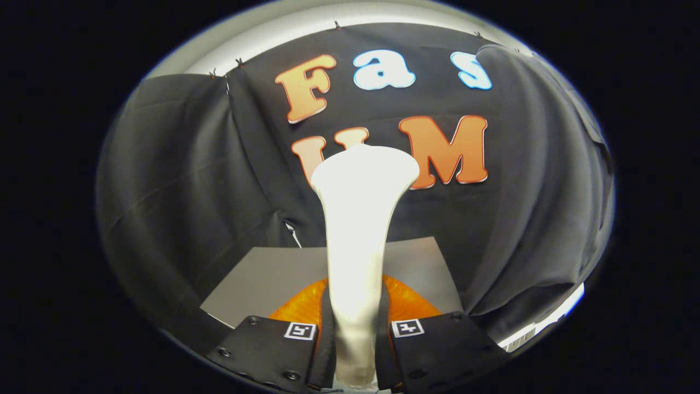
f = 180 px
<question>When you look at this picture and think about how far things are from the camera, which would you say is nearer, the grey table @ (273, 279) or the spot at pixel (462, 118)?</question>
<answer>I'd say the grey table @ (273, 279).</answer>
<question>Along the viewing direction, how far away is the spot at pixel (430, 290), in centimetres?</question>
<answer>It's roughly 26.1 cm from the lens.</answer>
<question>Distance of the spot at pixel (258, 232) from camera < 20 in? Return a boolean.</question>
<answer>false</answer>
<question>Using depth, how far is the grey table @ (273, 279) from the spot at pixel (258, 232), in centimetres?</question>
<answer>It comes to 56.5 cm.</answer>
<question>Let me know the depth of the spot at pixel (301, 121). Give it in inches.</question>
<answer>Its depth is about 28.0 in.</answer>
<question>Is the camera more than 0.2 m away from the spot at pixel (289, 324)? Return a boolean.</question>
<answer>false</answer>
